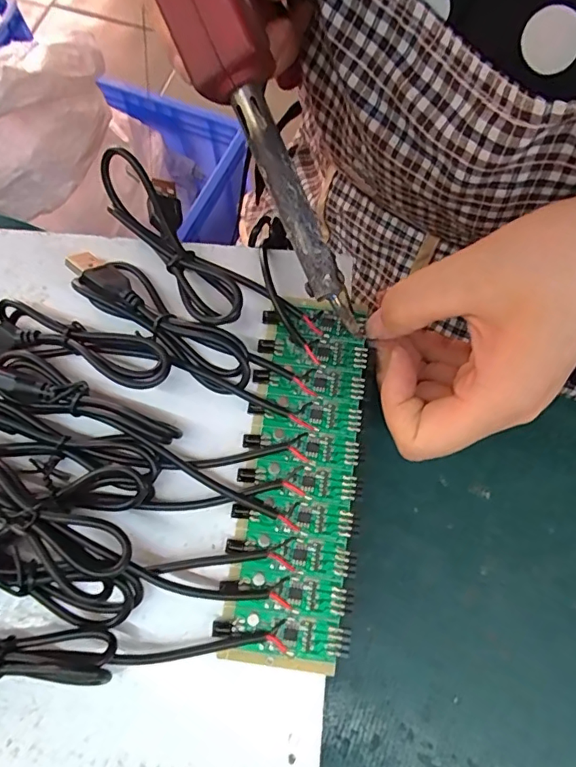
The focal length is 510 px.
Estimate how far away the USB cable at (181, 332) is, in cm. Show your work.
Endpoints: (79, 274), (293, 417)
Physical size ≈ 10.7 cm
Size in pixels = √((293 − 79)² + (417 − 274)²) = 257 px
Distance from the camera = focal length × physical size ÷ size in pixels = 510 × 10.7 ÷ 257 = 21.2 cm
